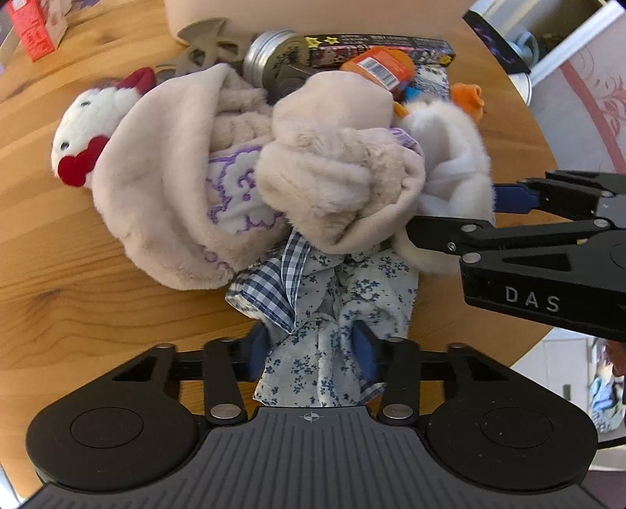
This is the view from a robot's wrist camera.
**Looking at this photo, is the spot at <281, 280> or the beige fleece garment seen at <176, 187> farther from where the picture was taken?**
The spot at <281, 280>

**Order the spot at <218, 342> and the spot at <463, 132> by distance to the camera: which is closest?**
The spot at <218, 342>

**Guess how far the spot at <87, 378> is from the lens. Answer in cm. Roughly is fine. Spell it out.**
Ten centimetres

